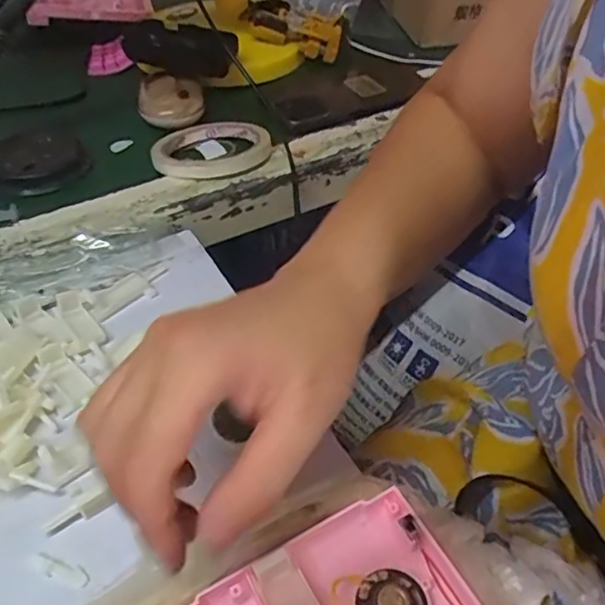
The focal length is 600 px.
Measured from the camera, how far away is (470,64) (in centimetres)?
34.9

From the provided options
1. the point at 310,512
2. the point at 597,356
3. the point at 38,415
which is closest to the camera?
the point at 597,356

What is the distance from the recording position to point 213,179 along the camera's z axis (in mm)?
474

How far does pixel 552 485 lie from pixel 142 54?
542 millimetres

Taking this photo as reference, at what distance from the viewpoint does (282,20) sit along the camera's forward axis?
0.644 m

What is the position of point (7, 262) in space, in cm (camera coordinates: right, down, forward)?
(-20.1, -2.8, 41.0)

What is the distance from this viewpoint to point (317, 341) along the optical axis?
0.230m

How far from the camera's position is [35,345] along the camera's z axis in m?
0.363

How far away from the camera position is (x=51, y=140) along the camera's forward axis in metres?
0.523

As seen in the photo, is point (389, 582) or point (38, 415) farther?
point (38, 415)

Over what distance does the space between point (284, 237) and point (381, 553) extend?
0.314 meters

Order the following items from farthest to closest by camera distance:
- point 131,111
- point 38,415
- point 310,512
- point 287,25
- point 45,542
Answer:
point 287,25
point 131,111
point 38,415
point 45,542
point 310,512

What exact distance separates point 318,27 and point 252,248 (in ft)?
0.940

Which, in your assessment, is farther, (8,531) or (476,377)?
(476,377)

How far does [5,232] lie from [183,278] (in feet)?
0.442

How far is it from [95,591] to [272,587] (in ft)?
0.307

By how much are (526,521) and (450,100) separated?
0.807ft

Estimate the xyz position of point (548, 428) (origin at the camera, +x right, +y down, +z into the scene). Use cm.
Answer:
(13.2, 6.8, 32.4)

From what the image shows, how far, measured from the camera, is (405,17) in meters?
0.710

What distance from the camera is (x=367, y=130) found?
0.532 m

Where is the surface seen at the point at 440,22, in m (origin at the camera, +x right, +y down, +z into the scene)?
(0.156, -0.317, 0.678)

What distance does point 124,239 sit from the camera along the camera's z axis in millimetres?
428
